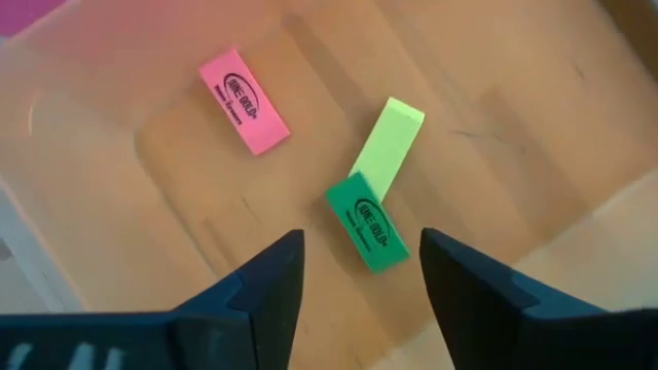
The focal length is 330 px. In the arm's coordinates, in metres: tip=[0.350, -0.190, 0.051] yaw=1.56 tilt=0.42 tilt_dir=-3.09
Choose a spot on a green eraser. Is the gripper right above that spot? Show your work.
Green eraser: pixel (367, 222)
Going straight down, the gripper lands at: (361, 232)
Offset right in the image: about 0.003 m
Offset up in the image: about 0.004 m
Image right, in the arm's axes = (cos(yaw), sin(yaw)) = (cos(1.56), sin(1.56)) = (0.011, 1.000)
Image up, in the arm's axes = (-sin(yaw), cos(yaw)) = (-1.000, 0.011)
Move = offset right * image right + offset up * image up = 0.003 * (0.011, 1.000) + 0.004 * (-1.000, 0.011) = (-0.004, 0.003) m
Goal = tip + move = (0.350, -0.190) + (-0.004, 0.003) = (0.346, -0.187) m
Length of the move = sqrt((-0.004)^2 + 0.003^2) = 0.005 m
Lined up (within 0.02 m)? 0.005 < 0.02, so yes
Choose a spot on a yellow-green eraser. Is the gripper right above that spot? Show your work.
Yellow-green eraser: pixel (389, 144)
Going straight down, the gripper lands at: (361, 232)
Offset right in the image: about 0.014 m
Offset up in the image: about 0.041 m
Image right, in the arm's axes = (cos(yaw), sin(yaw)) = (cos(1.56), sin(1.56)) = (0.011, 1.000)
Image up, in the arm's axes = (-sin(yaw), cos(yaw)) = (-1.000, 0.011)
Move = offset right * image right + offset up * image up = 0.014 * (0.011, 1.000) + 0.041 * (-1.000, 0.011) = (-0.041, 0.014) m
Goal = tip + move = (0.350, -0.190) + (-0.041, 0.014) = (0.309, -0.176) m
Length of the move = sqrt((-0.041)^2 + 0.014^2) = 0.043 m
Lined up (within 0.02 m)? 0.043 >= 0.02, so no
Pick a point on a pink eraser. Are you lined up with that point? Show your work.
Pink eraser: pixel (245, 100)
Going straight down, the gripper lands at: (361, 232)
Offset right in the image: about -0.056 m
Offset up in the image: about 0.062 m
Image right, in the arm's axes = (cos(yaw), sin(yaw)) = (cos(1.56), sin(1.56)) = (0.011, 1.000)
Image up, in the arm's axes = (-sin(yaw), cos(yaw)) = (-1.000, 0.011)
Move = offset right * image right + offset up * image up = -0.056 * (0.011, 1.000) + 0.062 * (-1.000, 0.011) = (-0.063, -0.055) m
Goal = tip + move = (0.350, -0.190) + (-0.063, -0.055) = (0.287, -0.245) m
Length of the move = sqrt((-0.063)^2 + (-0.055)^2) = 0.084 m
Lined up (within 0.02 m)? 0.084 >= 0.02, so no
